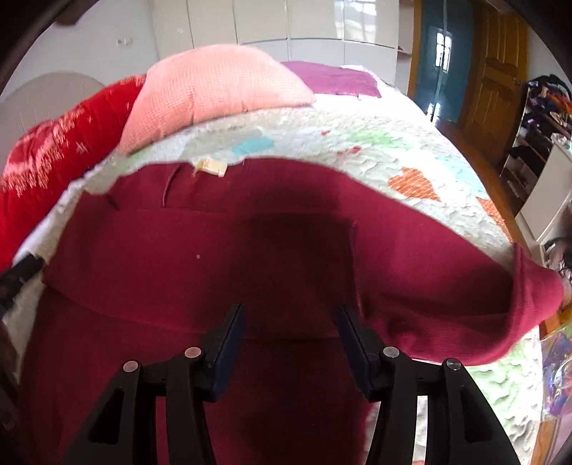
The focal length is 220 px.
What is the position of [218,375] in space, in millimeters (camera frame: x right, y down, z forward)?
(-25, 45, 70)

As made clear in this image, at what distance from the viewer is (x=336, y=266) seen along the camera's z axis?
144 mm

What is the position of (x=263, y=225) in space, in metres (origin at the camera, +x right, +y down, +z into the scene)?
(-0.019, -0.022, 0.172)

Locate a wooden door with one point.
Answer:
(501, 72)

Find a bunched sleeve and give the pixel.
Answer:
(518, 304)

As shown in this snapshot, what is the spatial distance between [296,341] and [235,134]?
0.314 metres

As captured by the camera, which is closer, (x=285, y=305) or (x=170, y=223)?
(x=285, y=305)

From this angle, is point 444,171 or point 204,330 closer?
point 204,330

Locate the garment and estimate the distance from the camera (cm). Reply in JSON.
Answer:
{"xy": [215, 250], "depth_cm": 16.5}

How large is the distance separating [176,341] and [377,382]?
0.120 meters

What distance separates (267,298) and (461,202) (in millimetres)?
235

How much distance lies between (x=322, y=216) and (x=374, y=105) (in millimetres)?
426

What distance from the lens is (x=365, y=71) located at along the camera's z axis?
642 mm

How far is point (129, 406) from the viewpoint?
4.3cm

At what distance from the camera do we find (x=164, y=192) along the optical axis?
0.225m

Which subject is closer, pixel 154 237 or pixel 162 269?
pixel 162 269

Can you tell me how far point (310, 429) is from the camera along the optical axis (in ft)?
0.287

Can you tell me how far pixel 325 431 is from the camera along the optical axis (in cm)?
8.6

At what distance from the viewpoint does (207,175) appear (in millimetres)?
236

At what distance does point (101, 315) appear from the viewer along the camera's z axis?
0.132 metres
